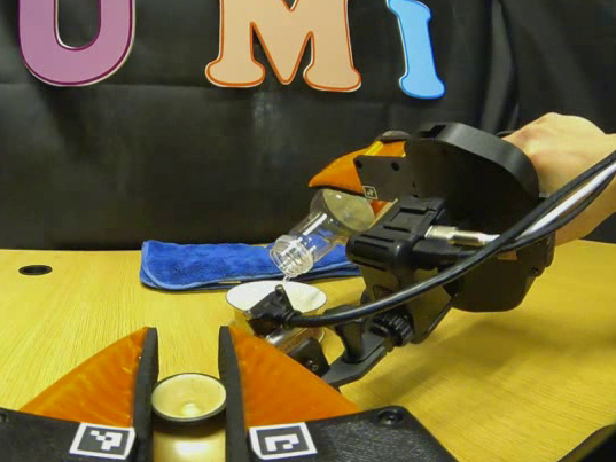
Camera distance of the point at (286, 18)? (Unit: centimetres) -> It's roughly 58.2 cm from the lens.
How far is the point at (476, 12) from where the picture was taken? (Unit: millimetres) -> It's about 833 mm away.
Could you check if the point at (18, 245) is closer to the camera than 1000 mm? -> yes
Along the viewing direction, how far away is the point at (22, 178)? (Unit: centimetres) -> 48.8 cm from the camera.
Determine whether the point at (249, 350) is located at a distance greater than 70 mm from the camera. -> yes
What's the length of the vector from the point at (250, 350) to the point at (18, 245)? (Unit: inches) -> roughly 24.7 in
